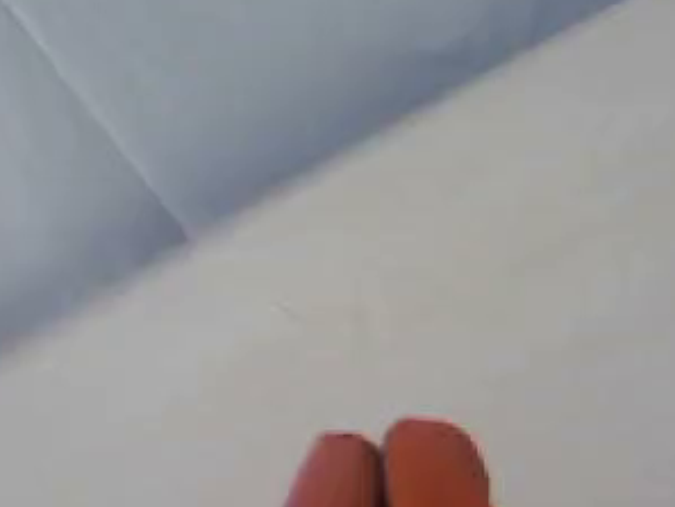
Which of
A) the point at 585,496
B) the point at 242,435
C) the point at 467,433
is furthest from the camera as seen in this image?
the point at 242,435

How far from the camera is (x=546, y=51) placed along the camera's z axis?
660 millimetres

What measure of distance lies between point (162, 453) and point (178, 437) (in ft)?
0.03

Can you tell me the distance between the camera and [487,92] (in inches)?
25.84

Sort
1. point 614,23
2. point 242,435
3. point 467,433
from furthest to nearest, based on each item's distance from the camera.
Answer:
point 614,23 > point 242,435 > point 467,433

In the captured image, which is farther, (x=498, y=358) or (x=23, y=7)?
(x=23, y=7)

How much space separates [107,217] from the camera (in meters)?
0.73

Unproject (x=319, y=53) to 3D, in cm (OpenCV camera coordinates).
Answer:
(-1.1, -12.5, 69.4)

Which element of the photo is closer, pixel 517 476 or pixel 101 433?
pixel 517 476

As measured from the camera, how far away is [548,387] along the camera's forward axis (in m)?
0.42

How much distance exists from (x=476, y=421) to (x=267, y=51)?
333mm

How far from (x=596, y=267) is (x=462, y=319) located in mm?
63

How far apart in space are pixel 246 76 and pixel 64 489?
0.27m

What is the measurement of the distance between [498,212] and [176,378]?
190 mm

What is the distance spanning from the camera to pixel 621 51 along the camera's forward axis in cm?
60.8

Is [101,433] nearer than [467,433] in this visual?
No

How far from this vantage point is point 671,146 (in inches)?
19.95

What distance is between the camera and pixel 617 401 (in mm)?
398

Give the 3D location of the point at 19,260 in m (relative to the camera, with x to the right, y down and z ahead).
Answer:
(-0.206, 0.004, 0.737)

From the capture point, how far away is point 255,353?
1.858 feet

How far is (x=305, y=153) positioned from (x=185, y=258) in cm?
10.3

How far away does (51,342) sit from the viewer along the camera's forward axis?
0.71 metres

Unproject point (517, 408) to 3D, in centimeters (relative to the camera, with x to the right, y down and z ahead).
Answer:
(6.8, 5.8, 42.5)
